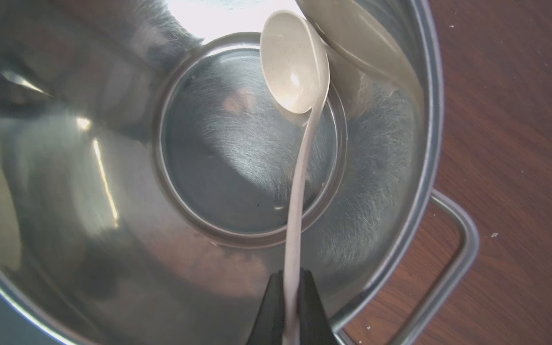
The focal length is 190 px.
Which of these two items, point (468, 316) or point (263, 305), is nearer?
point (263, 305)

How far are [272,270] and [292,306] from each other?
14.7 centimetres

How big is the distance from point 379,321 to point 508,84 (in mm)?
351

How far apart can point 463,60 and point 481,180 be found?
0.498 feet

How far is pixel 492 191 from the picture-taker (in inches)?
10.45

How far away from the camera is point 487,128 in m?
0.26

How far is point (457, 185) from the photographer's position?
0.874 feet

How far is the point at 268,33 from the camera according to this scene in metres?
0.16

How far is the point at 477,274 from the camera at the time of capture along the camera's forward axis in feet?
0.90

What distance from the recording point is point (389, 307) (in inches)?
11.04

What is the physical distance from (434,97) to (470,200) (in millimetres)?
272

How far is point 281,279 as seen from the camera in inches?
3.32

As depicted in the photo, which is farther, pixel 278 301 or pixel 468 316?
pixel 468 316

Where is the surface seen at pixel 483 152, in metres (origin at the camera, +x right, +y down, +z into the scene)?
(0.275, -0.026, 0.262)

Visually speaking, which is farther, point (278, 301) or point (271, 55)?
point (271, 55)

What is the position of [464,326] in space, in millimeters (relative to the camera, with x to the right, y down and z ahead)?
(265, 208, 279)

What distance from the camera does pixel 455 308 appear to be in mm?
278
